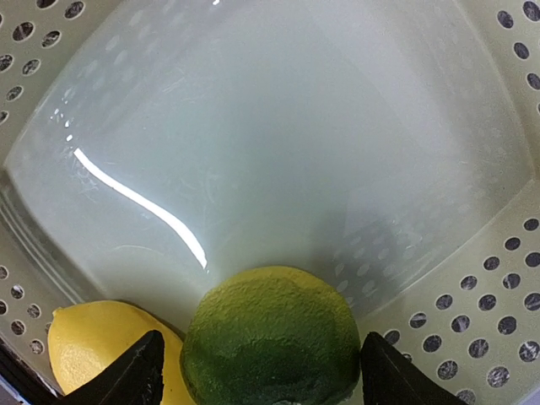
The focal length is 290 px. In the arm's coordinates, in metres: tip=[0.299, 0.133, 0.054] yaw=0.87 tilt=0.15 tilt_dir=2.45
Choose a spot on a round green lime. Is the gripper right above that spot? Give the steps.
Round green lime: pixel (270, 333)
Where the gripper would land: (263, 349)
Gap right in the picture ≈ 0.003 m
Gap up in the picture ≈ 0.014 m
Picture right, in the arm's axes = (cos(yaw), sin(yaw)) = (cos(0.87), sin(0.87)) = (0.645, 0.764)
Picture up, in the arm's axes = (-sin(yaw), cos(yaw)) = (-0.764, 0.645)
Move = gap right × picture right + gap up × picture up = 0.003 × (0.645, 0.764) + 0.014 × (-0.764, 0.645) = (-0.009, 0.011) m
Goal = tip + move = (0.299, 0.133) + (-0.009, 0.011) = (0.290, 0.144) m
Distance to move = √((-0.009)² + 0.011²) = 0.014 m
Lined up (within 0.02 m)? 0.014 < 0.02, so yes
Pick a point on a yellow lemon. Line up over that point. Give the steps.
Yellow lemon: pixel (89, 346)
Where the gripper would land: (263, 349)
Gap right in the picture ≈ -0.074 m
Gap up in the picture ≈ -0.010 m
Picture right, in the arm's axes = (cos(yaw), sin(yaw)) = (cos(0.87), sin(0.87)) = (0.645, 0.764)
Picture up, in the arm's axes = (-sin(yaw), cos(yaw)) = (-0.764, 0.645)
Move = gap right × picture right + gap up × picture up = -0.074 × (0.645, 0.764) + (-0.010) × (-0.764, 0.645) = (-0.040, -0.063) m
Goal = tip + move = (0.299, 0.133) + (-0.040, -0.063) = (0.259, 0.070) m
Distance to move = √((-0.040)² + (-0.063)²) = 0.075 m
Lined up already (within 0.02 m)? 0.075 ≥ 0.02, so no
